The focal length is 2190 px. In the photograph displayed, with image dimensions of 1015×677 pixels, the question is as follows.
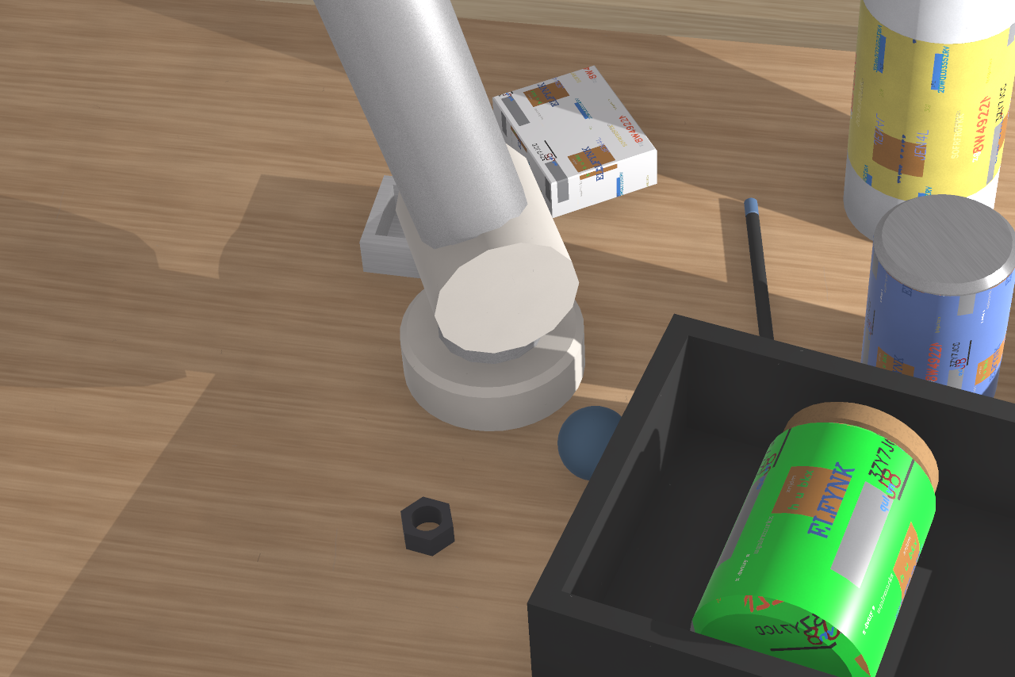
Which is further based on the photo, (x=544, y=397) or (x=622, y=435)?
(x=544, y=397)

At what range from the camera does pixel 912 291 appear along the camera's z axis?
1107 millimetres

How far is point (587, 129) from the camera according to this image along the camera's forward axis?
131.7 cm

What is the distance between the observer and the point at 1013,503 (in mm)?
1123

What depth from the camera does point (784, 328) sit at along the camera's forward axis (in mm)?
1235

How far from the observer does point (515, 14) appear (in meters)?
2.63

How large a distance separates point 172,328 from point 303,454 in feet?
0.42

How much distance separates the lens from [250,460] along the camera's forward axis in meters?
1.19

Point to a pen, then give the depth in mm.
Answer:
(758, 269), 1258 mm

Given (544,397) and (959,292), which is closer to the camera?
(959,292)

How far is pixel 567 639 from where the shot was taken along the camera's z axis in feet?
3.37

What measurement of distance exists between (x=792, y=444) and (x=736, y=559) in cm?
7.4

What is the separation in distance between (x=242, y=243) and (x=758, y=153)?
318mm

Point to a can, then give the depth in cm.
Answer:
(940, 292), 110.1 cm

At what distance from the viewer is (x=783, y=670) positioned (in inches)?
38.84

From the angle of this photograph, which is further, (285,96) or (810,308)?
(285,96)

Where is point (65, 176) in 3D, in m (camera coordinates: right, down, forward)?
(-0.273, -0.100, 1.353)

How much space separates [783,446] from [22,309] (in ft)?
1.54

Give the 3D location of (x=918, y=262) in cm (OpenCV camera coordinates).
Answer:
(20.8, -3.8, 111.1)
